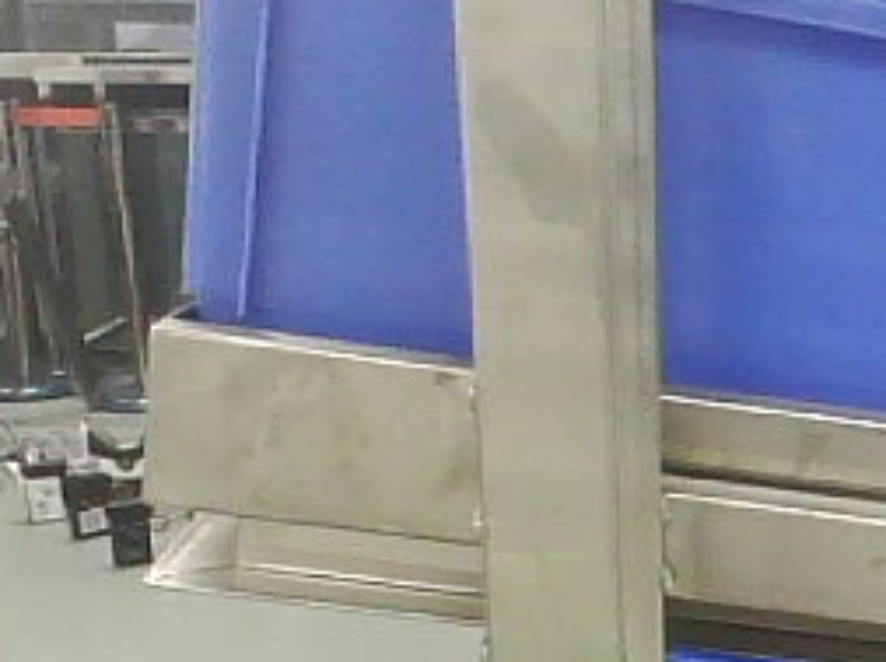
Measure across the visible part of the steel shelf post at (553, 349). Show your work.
Real size: about 6.2 cm
Endpoints: (473, 352), (655, 347)
Size in the image = sqrt((655 - 473)^2 + (352 - 347)^2) = 182 px
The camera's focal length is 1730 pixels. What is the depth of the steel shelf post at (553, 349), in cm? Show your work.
Distance from the camera = focal length * real size / size in the image = 1730 * 6.2 / 182 = 58.9 cm
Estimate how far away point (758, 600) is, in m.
0.616
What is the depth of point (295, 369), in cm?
62.9
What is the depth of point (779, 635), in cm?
63.6
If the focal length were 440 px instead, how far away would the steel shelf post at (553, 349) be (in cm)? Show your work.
Distance from the camera = focal length * real size / size in the image = 440 * 6.2 / 182 = 15.0 cm
